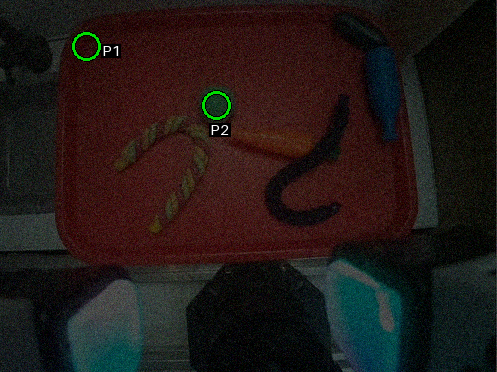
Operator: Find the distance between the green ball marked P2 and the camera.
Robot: 26.8 centimetres
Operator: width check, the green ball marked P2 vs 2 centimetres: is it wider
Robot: yes
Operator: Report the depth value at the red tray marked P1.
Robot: 29.1 centimetres
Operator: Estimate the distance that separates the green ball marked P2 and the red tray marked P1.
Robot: 18.1 centimetres
